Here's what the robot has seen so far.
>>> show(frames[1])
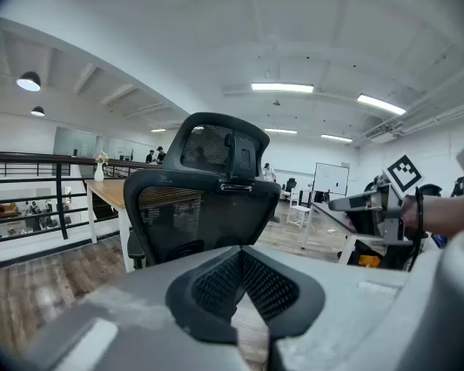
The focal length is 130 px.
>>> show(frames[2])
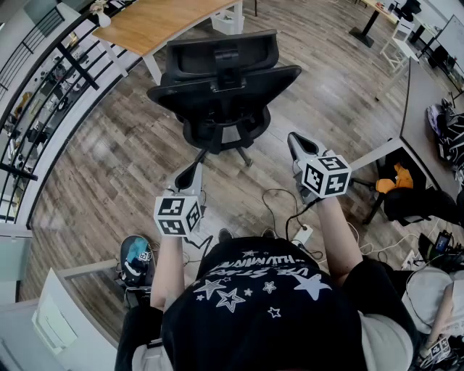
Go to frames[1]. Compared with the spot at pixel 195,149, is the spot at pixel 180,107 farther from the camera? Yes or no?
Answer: Yes.
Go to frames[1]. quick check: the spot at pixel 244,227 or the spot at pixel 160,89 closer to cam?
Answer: The spot at pixel 244,227.
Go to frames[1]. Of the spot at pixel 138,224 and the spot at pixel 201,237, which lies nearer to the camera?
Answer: The spot at pixel 138,224.
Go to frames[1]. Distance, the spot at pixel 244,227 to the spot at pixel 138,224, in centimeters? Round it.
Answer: ~35 cm.
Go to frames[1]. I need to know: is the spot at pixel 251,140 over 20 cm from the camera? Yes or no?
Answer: Yes.
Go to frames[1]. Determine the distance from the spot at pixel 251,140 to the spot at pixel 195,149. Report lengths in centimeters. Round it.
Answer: ~16 cm.
